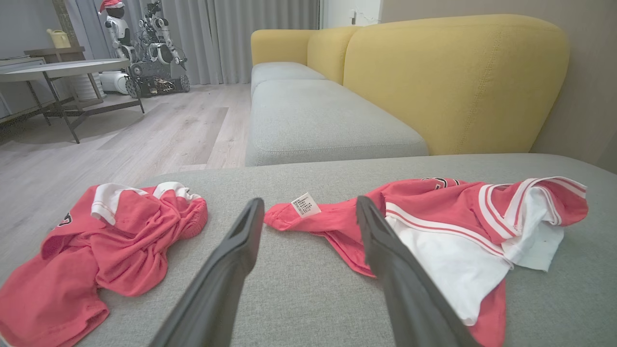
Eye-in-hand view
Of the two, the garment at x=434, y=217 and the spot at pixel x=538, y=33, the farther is the spot at pixel x=538, y=33.
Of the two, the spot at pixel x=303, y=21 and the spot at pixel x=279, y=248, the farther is the spot at pixel x=303, y=21.
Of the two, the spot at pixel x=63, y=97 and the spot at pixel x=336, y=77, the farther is the spot at pixel x=63, y=97.
